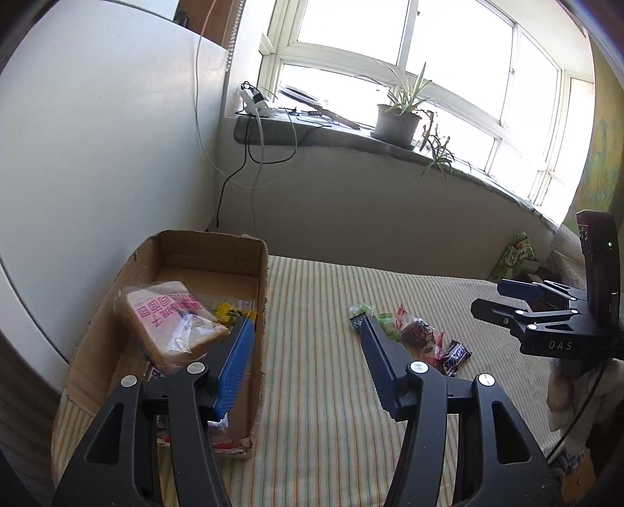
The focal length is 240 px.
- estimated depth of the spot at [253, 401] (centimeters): 17.4
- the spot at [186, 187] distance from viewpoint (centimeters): 46.5
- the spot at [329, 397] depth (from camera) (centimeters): 21.8
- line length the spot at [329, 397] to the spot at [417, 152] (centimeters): 69.1
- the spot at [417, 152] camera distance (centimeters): 62.2
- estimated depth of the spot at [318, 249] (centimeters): 76.6
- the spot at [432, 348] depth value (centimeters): 27.1
